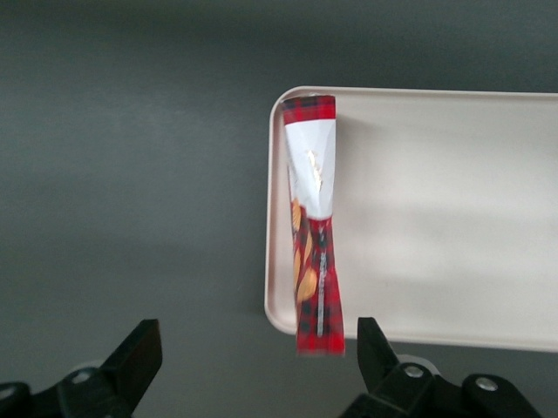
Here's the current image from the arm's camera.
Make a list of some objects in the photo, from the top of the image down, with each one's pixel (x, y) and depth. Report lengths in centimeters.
1. red plaid snack packet: [309, 122]; 24.8 cm
2. white plastic tray: [445, 214]; 35.4 cm

